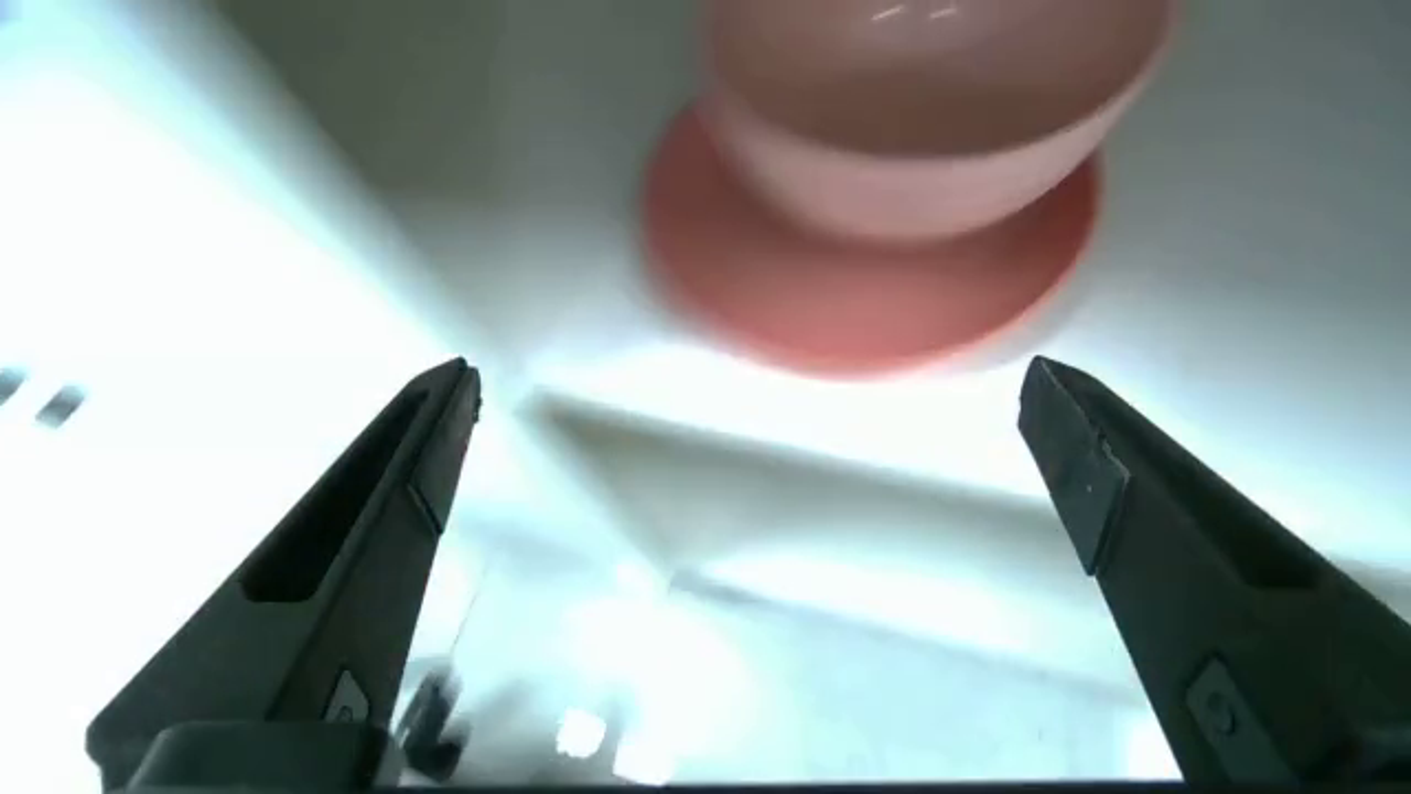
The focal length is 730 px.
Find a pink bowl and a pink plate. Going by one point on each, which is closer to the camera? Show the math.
Pink bowl: pixel (909, 113), depth: about 29.1 cm
Pink plate: pixel (830, 307), depth: about 25.6 cm
Comparison: 25.6 < 29.1
Answer: pink plate
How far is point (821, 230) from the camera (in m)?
0.255
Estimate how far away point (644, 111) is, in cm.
32.6
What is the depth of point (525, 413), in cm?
29.8
